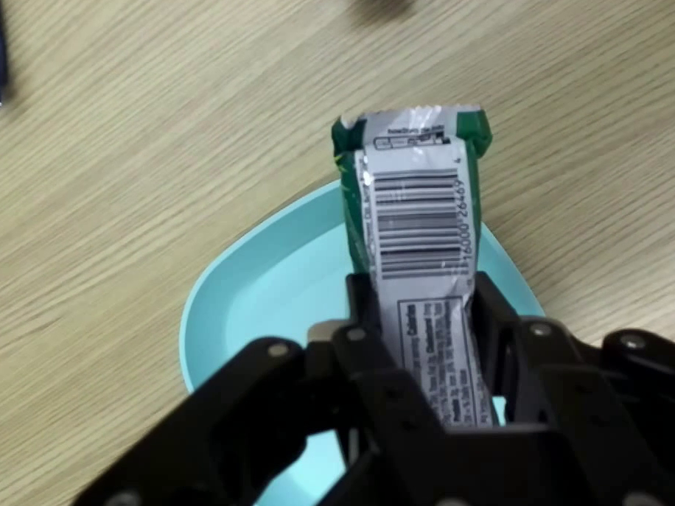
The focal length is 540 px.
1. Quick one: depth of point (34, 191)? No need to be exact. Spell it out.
Thirty-six centimetres.
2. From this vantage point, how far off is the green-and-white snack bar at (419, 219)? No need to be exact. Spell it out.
Sixteen centimetres.
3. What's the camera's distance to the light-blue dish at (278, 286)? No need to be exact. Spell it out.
Thirty-two centimetres.
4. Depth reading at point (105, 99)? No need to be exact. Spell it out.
Thirty-four centimetres.
